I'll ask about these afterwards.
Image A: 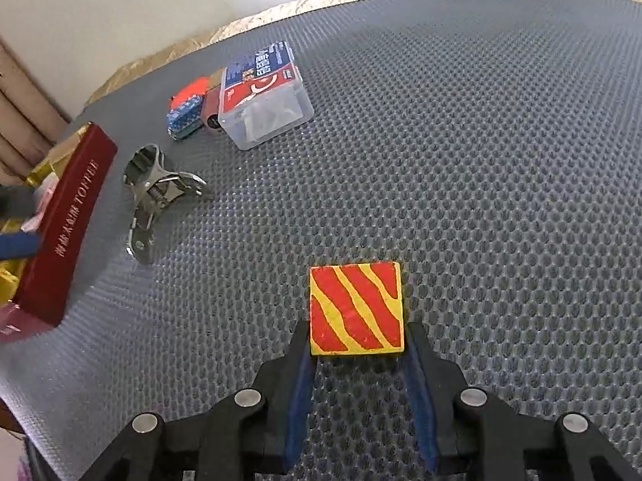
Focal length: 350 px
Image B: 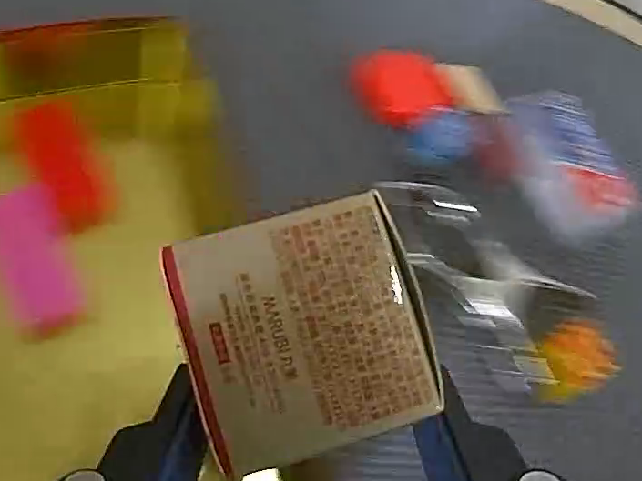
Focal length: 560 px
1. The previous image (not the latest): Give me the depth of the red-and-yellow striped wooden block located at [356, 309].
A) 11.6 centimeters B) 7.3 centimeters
A) 11.6 centimeters
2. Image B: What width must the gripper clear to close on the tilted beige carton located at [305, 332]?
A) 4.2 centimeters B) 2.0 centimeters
A) 4.2 centimeters
